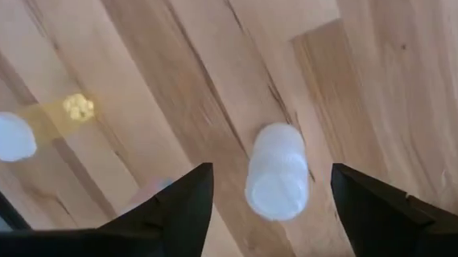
fingertips to the white bottle located at x=276, y=187: 2 cm
